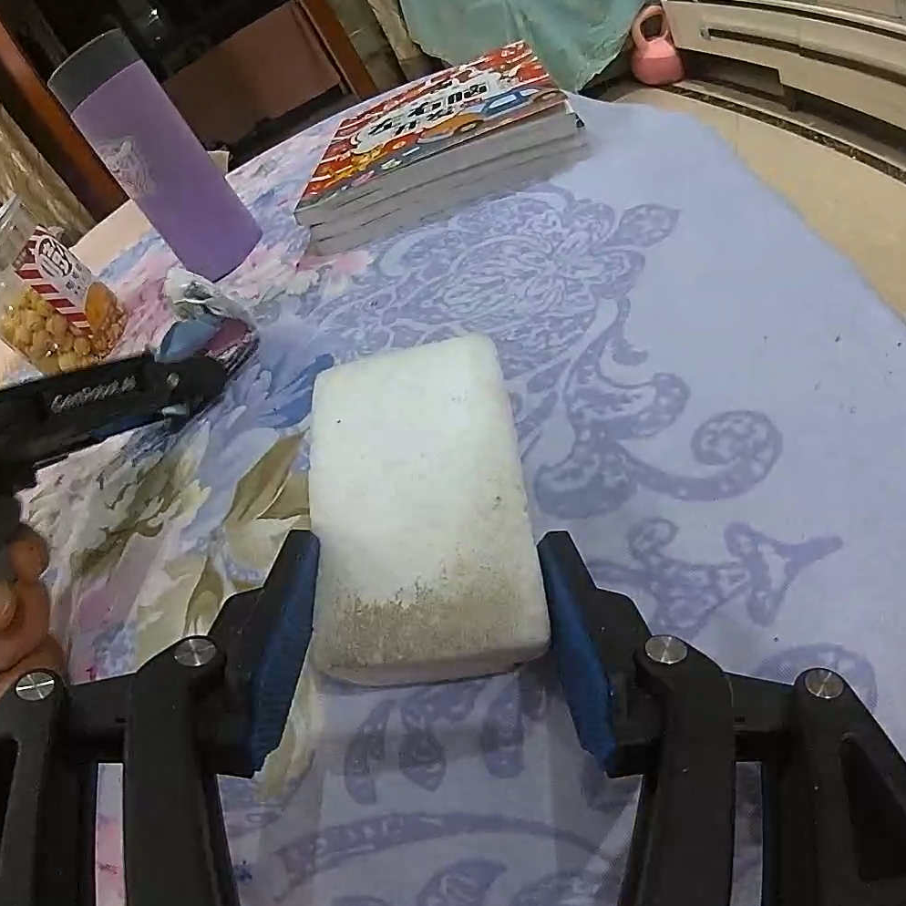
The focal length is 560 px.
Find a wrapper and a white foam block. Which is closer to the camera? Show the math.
Wrapper: pixel (209, 298), depth ≈ 25.9 cm
White foam block: pixel (422, 495), depth ≈ 11.6 cm
Comparison: 11.6 < 25.9
Answer: white foam block
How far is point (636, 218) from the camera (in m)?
0.201
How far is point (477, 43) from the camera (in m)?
1.609
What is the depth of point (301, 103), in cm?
326.5
